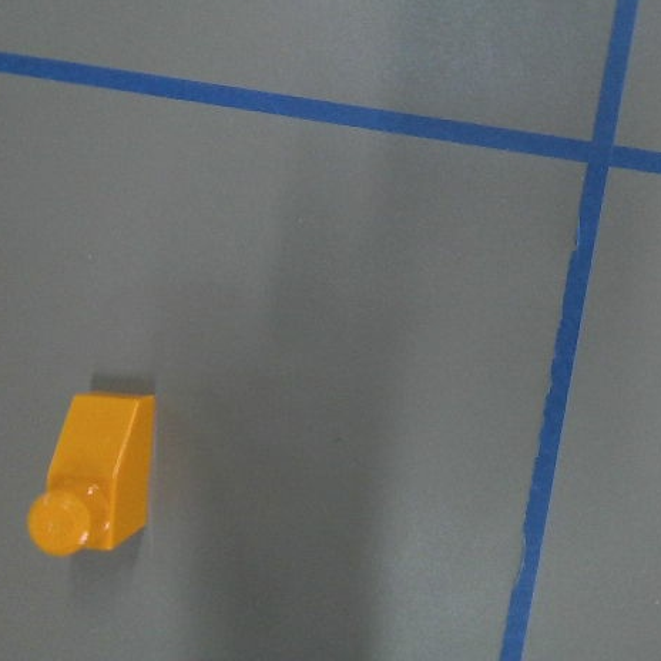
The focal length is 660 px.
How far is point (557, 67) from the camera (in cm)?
31.0
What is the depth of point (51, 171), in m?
0.32
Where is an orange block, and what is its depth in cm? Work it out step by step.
Location: (91, 507)
Edges: (84, 547), (96, 392)
Size in pixels = √((96 - 84)² + (547 - 392)²) = 155 px
Real size ≈ 6.8 cm
Depth = focal length · real size / size in pixels = 660 · 6.8 / 155 = 29.0 cm
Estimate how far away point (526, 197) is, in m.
0.31
